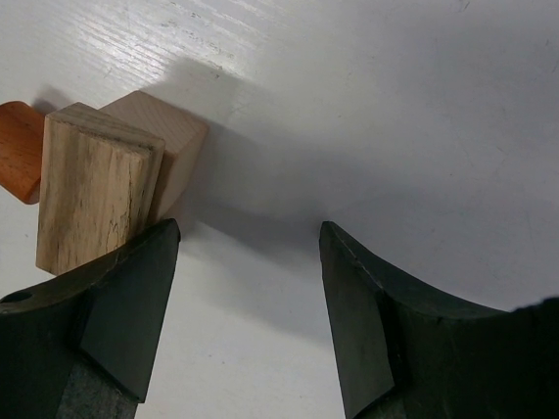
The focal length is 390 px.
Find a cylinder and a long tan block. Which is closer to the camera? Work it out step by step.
Cylinder: at (2, 144), depth ≈ 13.4 cm
Long tan block: at (100, 160), depth ≈ 10.4 cm
Depths: 10.4 < 13.4
Answer: long tan block
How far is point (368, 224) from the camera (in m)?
0.14
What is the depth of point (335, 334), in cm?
12.0
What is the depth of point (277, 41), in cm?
12.1
